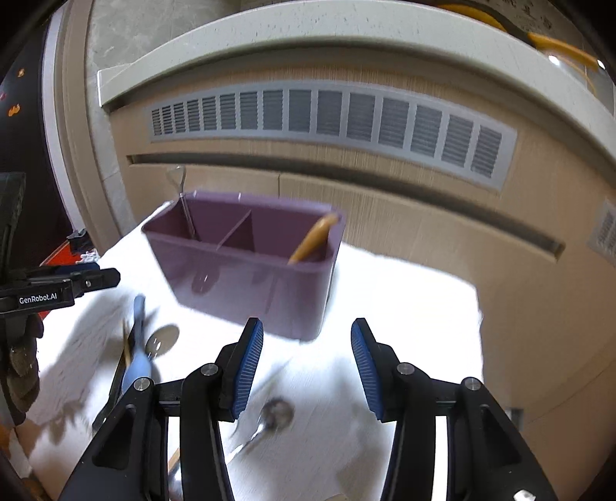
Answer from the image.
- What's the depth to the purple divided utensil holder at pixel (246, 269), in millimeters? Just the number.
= 177
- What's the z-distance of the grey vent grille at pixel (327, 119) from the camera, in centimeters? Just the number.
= 24.5
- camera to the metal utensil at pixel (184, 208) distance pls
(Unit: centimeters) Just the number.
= 24.2
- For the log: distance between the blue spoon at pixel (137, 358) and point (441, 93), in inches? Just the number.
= 16.6
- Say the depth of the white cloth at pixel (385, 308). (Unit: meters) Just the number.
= 0.261
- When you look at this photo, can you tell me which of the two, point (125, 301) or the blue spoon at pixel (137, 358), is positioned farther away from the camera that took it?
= point (125, 301)
